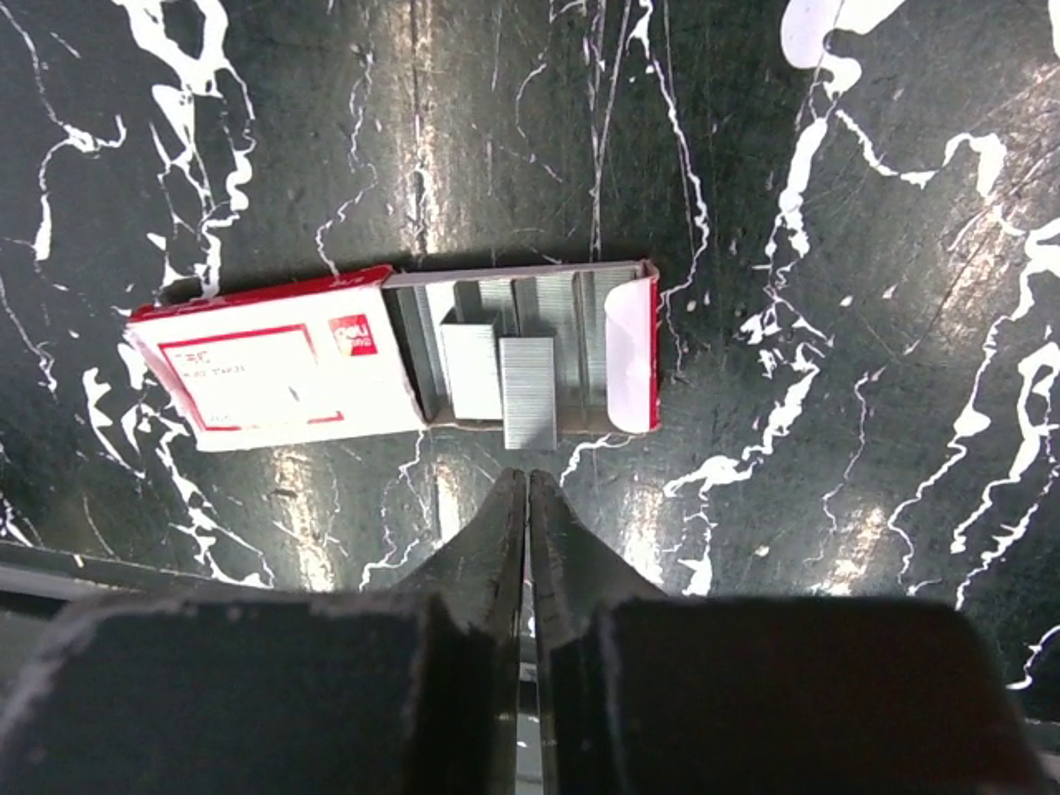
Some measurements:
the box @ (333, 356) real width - 4.0 centimetres.
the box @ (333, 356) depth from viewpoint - 15.1 centimetres.
